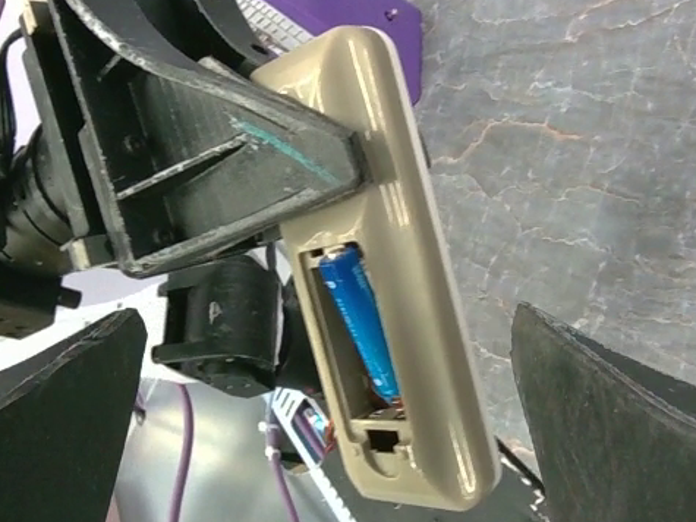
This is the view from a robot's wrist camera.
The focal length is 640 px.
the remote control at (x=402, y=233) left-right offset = 0.019 metres to the right.
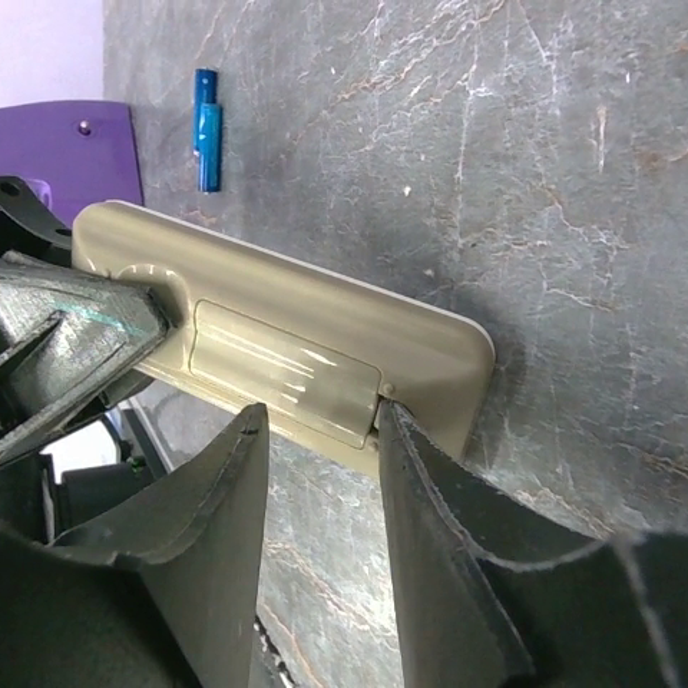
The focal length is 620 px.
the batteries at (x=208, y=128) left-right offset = 0.058 metres to the left.
